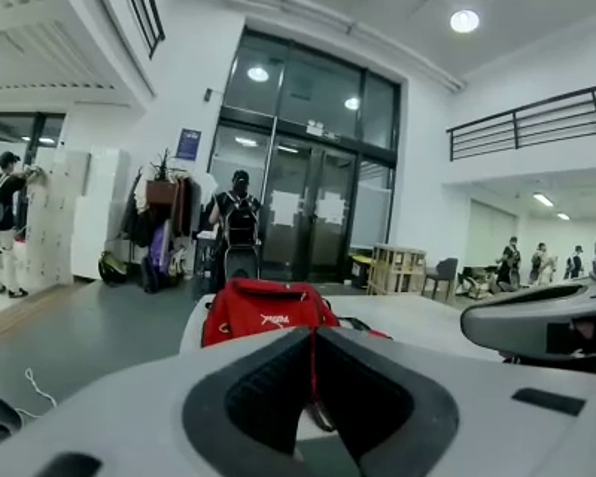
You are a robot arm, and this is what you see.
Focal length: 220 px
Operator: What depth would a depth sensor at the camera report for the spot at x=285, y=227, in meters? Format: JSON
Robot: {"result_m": 3.70}
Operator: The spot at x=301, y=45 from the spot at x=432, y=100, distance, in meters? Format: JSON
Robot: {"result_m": 3.11}
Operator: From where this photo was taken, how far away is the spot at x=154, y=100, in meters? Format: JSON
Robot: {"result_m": 2.57}
